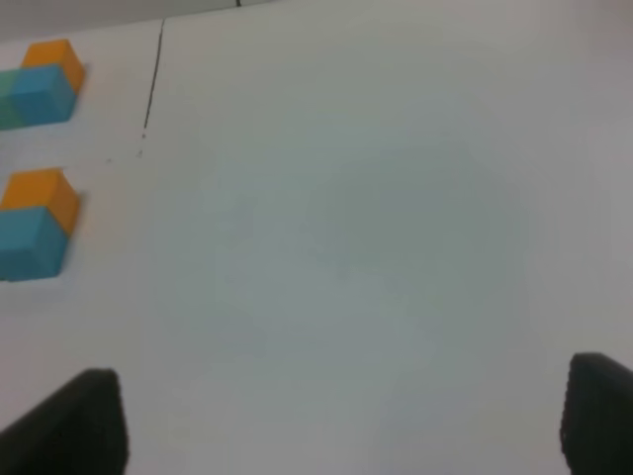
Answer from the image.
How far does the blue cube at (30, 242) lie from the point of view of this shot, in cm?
Close to 40.2 cm.

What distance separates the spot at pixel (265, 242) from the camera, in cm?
Close to 41.8 cm.

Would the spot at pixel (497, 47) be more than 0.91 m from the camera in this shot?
Nope

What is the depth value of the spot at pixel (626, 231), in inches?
Roughly 15.1 in.

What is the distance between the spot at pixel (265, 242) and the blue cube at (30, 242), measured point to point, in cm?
It comes to 15.6 cm.

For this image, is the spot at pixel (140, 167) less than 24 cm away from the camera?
Nope

